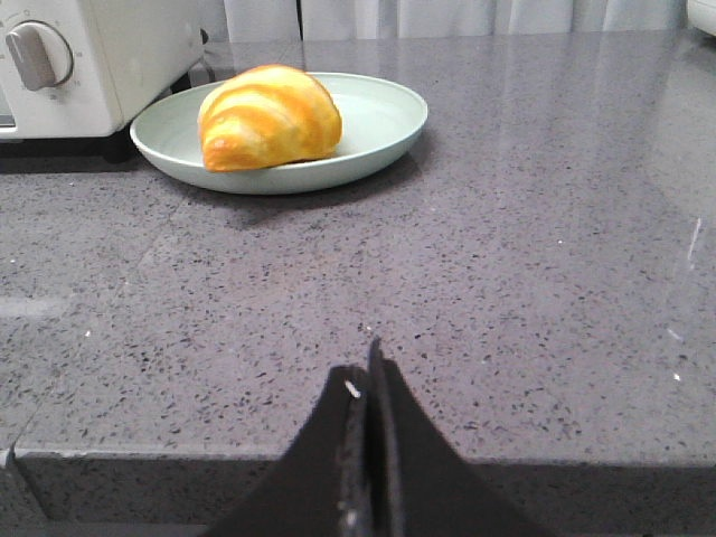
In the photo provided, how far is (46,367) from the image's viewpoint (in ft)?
0.691

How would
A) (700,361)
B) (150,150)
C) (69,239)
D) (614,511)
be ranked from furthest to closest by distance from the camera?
(150,150), (69,239), (700,361), (614,511)

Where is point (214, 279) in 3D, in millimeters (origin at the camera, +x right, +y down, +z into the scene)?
(-65, 11, 256)

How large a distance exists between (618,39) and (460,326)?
1.874ft

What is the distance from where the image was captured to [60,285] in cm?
25.6

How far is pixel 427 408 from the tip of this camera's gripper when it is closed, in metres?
0.076

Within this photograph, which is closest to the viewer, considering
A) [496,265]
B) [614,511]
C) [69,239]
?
[614,511]

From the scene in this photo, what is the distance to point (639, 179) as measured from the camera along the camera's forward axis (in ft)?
1.076

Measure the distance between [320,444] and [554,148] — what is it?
340 millimetres

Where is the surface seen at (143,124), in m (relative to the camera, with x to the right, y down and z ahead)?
(-0.139, -0.086, 0.365)

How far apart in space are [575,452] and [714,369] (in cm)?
6.8

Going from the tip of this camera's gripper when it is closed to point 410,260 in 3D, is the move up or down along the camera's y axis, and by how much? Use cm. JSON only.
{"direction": "up", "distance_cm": 3.0}

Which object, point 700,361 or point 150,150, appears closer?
point 700,361

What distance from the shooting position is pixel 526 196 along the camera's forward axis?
1.038 feet

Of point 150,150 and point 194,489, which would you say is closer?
point 194,489

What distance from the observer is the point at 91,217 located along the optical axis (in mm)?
313

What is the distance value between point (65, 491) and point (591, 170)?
31.6 centimetres

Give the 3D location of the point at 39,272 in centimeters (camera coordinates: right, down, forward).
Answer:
(-15.1, 0.8, 26.6)

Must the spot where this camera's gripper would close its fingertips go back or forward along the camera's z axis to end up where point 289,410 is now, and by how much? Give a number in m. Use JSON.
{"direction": "forward", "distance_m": 0.071}

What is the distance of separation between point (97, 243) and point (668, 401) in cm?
26.5

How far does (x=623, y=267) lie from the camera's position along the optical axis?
25.2cm

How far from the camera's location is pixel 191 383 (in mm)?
200

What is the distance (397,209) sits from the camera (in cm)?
30.7

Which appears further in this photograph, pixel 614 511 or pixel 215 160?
pixel 215 160

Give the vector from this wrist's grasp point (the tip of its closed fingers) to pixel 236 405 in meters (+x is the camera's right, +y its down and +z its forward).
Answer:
(-0.044, 0.020, 0.074)

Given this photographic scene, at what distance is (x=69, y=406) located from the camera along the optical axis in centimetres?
19.3

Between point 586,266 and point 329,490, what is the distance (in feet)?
0.705
